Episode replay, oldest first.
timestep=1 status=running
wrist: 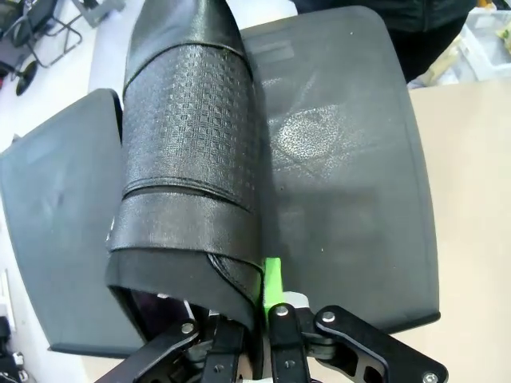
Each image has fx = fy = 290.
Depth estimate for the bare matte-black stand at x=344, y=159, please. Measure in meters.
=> 0.191 metres.
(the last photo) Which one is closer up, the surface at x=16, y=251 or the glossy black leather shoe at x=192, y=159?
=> The glossy black leather shoe at x=192, y=159 is nearer.
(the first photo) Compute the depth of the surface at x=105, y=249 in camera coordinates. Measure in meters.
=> It's 0.231 metres away.
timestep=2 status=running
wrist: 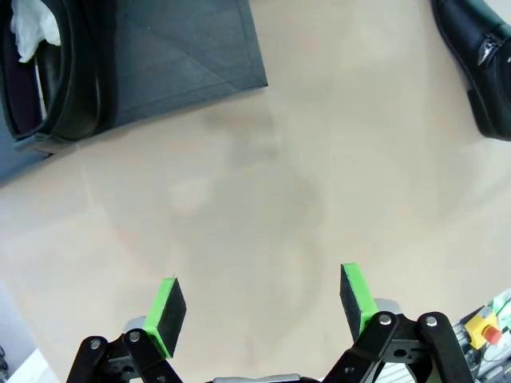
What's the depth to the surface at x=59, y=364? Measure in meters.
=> Close to 0.333 metres.
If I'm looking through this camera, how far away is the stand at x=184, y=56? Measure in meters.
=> 0.217 metres.
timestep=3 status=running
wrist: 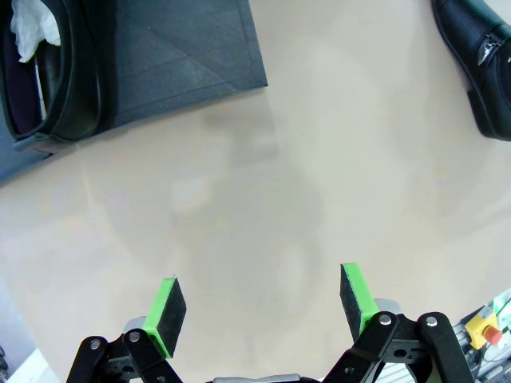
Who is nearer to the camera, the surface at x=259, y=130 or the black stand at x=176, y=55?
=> The nearer one is the black stand at x=176, y=55.
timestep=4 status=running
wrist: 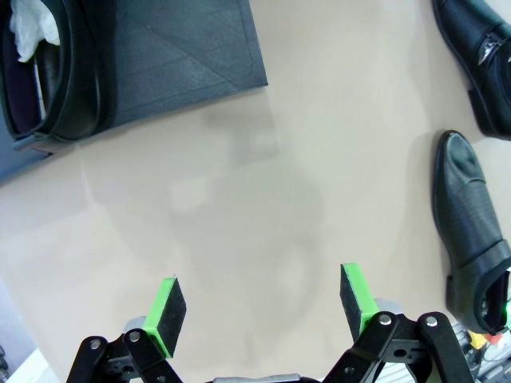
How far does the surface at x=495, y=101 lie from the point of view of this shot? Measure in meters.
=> I'd estimate 0.251 metres.
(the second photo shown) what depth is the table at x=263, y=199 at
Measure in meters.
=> Its depth is about 0.309 metres.
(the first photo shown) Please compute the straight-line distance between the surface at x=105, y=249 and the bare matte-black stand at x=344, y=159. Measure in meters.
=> It's about 0.211 metres.
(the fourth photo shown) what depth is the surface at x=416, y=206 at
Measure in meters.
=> It's 0.319 metres away.
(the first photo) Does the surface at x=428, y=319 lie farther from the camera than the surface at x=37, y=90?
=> No.
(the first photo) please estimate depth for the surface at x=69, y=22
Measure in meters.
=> 1.840 metres, roughly.
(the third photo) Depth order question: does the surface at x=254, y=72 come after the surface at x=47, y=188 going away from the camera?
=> No.
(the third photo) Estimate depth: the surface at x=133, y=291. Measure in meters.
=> 0.319 metres or so.
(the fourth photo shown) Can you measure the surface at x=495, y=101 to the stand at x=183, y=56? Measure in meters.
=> They're about 0.351 metres apart.
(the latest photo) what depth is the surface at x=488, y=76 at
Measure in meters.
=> I'd estimate 0.244 metres.
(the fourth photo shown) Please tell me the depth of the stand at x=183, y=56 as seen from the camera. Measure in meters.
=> I'd estimate 0.216 metres.
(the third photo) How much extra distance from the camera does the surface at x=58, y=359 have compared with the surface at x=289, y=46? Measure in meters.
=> 0.047 metres, approximately.
